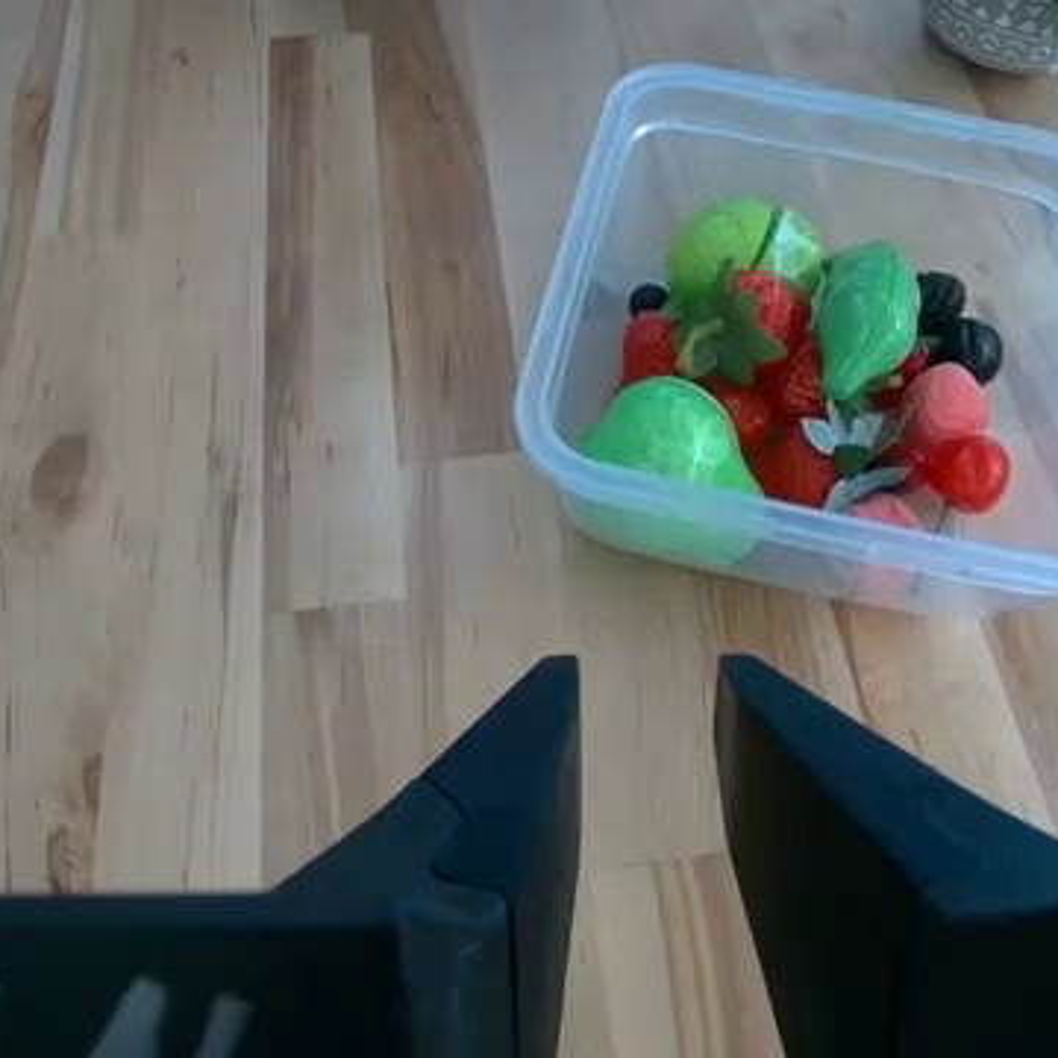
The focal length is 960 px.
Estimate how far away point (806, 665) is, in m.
0.29
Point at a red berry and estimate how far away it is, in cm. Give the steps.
Location: (968, 465)
Edge pixels: (942, 441), (998, 497)
Span in pixels = √((998 − 942)² + (497 − 441)²) = 79 px
Real span ≈ 2.5 cm
Depth = focal length × real span / span in pixels = 960 × 2.5 / 79 = 30.4 cm
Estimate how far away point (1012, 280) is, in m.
0.37
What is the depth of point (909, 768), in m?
0.08
